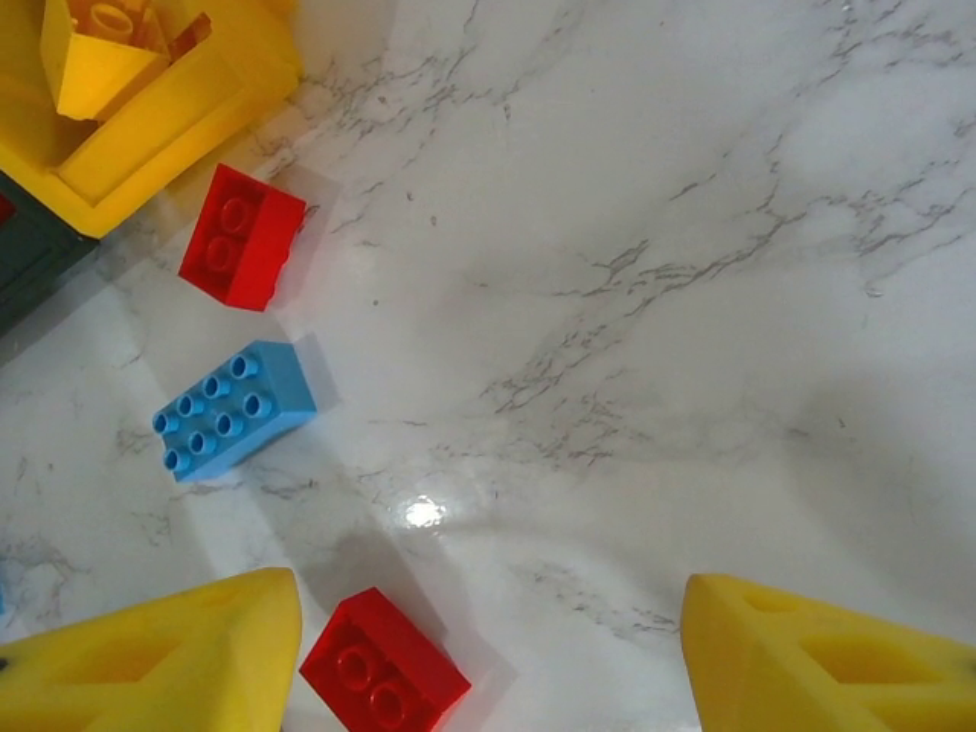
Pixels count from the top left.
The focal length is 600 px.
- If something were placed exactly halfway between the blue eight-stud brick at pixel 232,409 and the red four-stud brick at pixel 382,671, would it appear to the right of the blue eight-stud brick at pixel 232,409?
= yes
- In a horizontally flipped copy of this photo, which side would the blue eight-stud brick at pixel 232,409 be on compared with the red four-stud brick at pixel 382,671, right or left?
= right
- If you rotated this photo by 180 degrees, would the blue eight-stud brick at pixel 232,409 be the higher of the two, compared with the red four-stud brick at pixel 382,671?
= no
